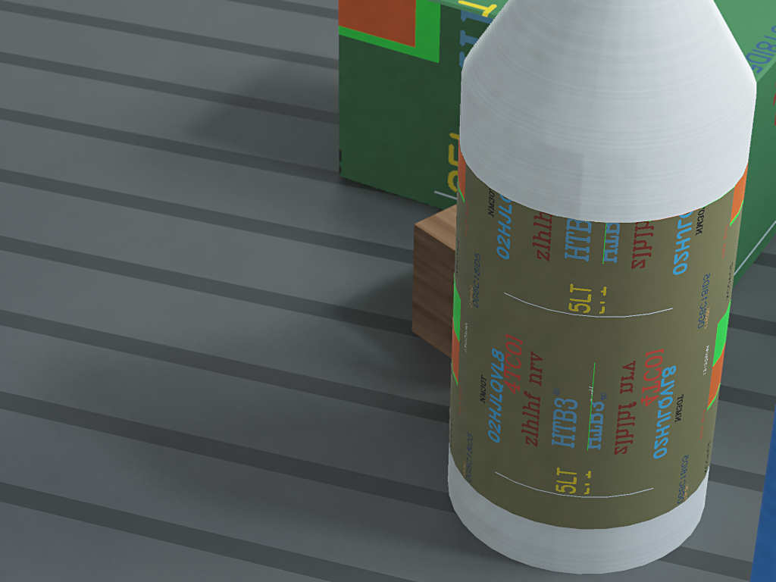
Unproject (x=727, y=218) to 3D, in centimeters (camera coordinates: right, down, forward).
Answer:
(7.8, -1.7, 48.8)

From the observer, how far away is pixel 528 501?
1.718 ft

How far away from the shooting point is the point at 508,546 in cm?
53.6

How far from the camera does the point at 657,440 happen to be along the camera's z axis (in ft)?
1.681

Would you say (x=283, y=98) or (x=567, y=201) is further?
(x=283, y=98)

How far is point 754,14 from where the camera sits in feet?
2.040

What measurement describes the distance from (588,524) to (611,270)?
76 millimetres

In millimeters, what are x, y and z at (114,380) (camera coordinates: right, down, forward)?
(-77, 25, 596)

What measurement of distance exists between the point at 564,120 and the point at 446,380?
14.9 cm

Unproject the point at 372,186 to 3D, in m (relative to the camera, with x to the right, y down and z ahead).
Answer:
(-0.005, -0.033, 0.678)

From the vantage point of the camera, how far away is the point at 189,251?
64.8cm

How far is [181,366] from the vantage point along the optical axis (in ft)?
1.973

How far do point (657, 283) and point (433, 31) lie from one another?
17.5cm

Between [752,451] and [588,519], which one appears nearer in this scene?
[588,519]

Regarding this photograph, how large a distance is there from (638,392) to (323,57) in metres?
0.280

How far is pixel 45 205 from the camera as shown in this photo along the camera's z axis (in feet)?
2.193

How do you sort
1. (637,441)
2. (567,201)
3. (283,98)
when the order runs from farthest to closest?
(283,98) > (637,441) > (567,201)

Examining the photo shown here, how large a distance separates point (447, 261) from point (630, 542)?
0.336 ft

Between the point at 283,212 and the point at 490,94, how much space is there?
0.200 m

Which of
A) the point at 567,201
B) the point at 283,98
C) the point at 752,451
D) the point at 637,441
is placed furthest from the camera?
the point at 283,98

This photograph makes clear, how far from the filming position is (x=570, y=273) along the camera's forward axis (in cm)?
48.1

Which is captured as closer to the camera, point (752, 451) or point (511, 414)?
point (511, 414)

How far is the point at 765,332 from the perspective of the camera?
0.617 metres
